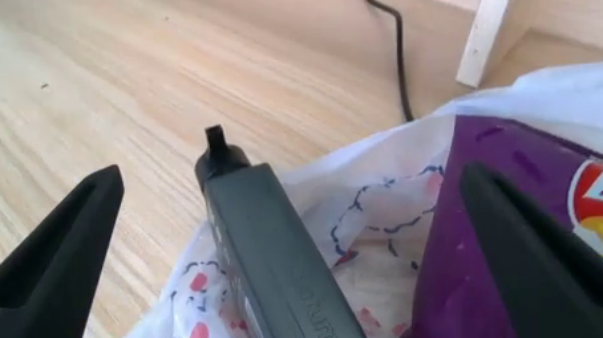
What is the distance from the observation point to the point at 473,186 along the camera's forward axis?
0.11 meters

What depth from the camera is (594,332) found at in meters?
0.07

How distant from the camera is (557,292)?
8.2 cm

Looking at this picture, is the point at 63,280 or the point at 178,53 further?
the point at 178,53

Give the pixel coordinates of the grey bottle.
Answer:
[283,288]

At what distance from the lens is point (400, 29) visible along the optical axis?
0.44 metres

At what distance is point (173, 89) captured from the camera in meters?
0.38

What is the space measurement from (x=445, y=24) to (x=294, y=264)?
35.5cm

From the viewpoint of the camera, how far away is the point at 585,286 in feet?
0.28

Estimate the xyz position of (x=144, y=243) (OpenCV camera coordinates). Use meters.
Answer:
(-0.099, 0.047, 0.264)

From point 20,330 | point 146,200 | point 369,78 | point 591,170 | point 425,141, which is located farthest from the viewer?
point 369,78

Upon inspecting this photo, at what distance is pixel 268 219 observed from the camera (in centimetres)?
17.7

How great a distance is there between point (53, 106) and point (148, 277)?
20.5cm

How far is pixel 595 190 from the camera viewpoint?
138 millimetres

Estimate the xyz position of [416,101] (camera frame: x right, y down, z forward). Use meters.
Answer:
(0.090, -0.053, 0.362)

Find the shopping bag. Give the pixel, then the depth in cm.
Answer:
[186,336], 14.8 cm

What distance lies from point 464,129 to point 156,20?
38.5cm

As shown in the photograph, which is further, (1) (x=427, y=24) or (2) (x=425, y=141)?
(1) (x=427, y=24)
